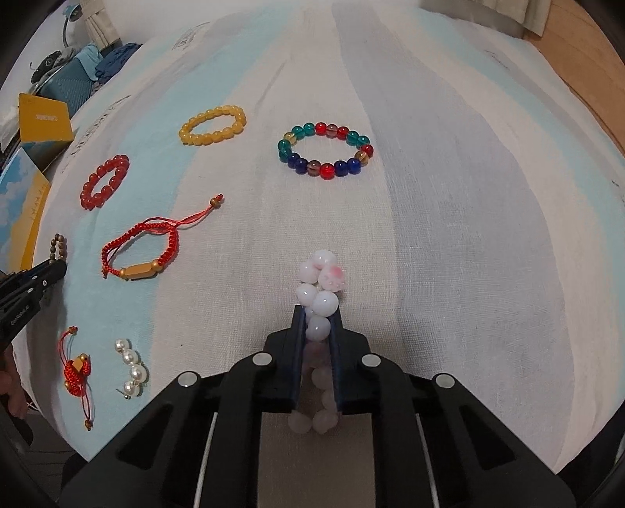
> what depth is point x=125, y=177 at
Around 178 mm.
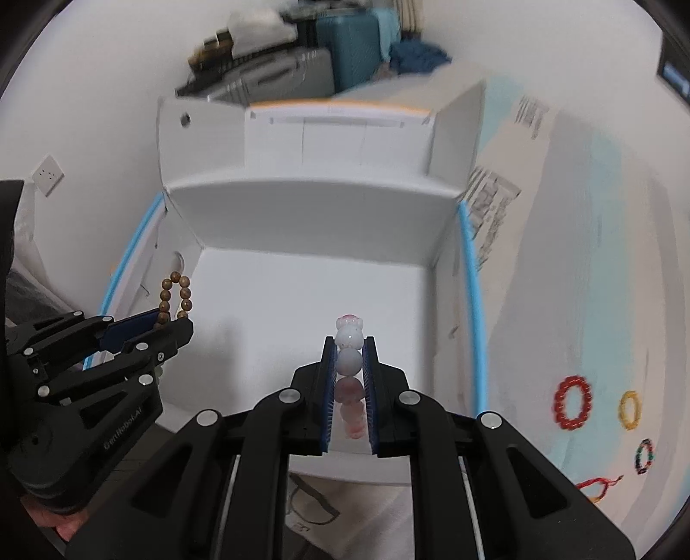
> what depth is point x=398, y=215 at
Around 258 mm.
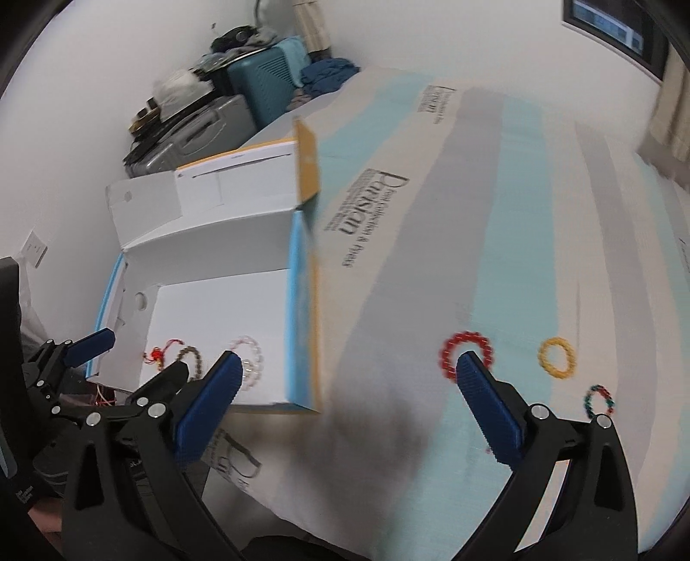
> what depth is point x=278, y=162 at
Around 499 mm.
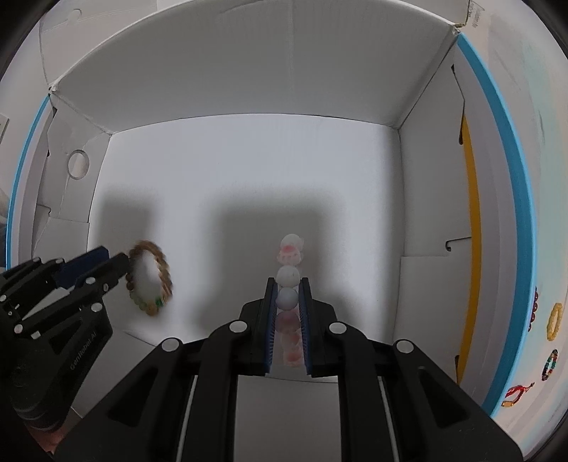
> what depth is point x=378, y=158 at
Around 162 mm.
